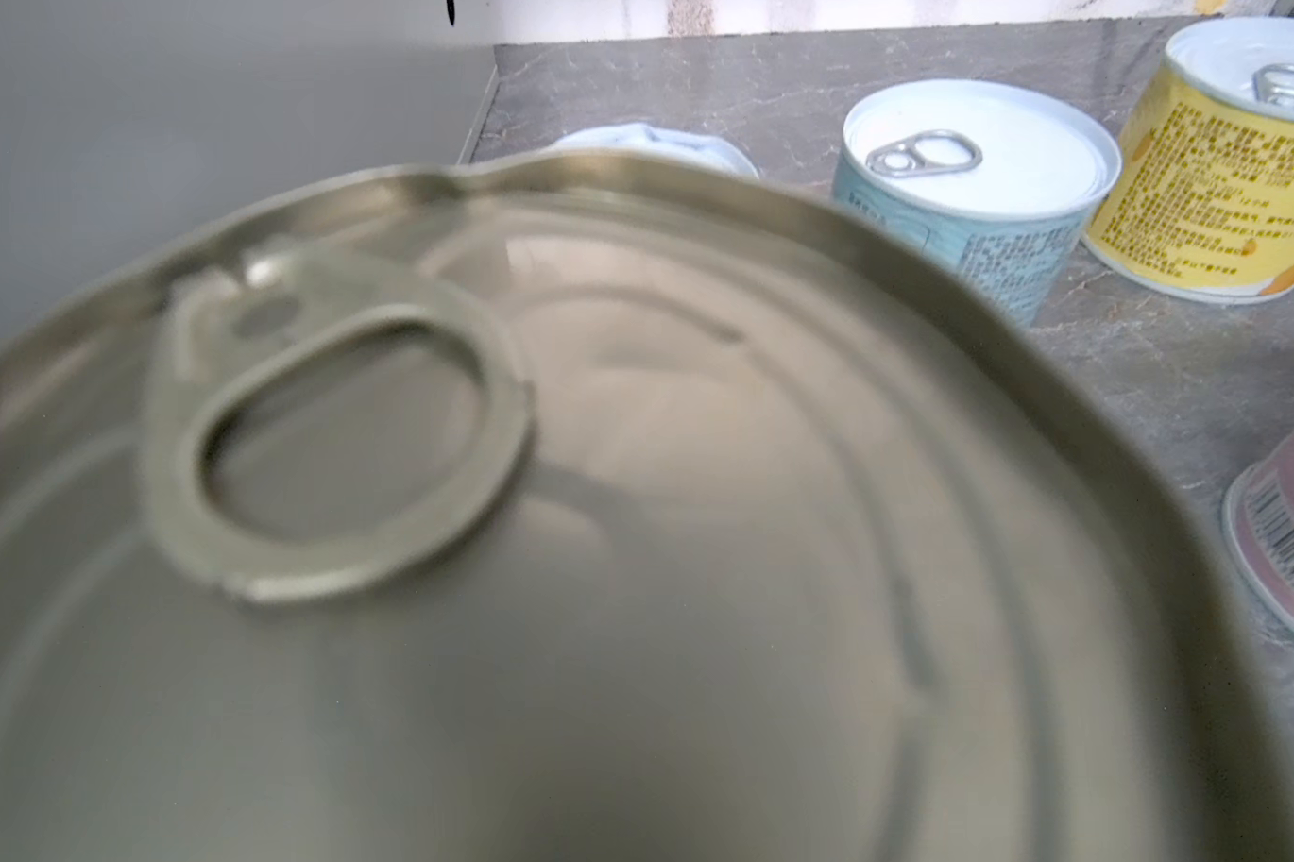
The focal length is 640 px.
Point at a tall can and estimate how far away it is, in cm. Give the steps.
Location: (980, 169)
Edges: (857, 104), (1078, 234)
Size in the image = sqrt((1078 - 857)**2 + (234 - 104)**2) = 256 px
Physical size ~ 7.5 cm
Distance from the camera = focal length * physical size / size in the image = 640 * 7.5 / 256 = 18.8 cm
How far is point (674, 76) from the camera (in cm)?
37.9
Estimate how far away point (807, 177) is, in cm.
30.3
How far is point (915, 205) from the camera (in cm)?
18.0
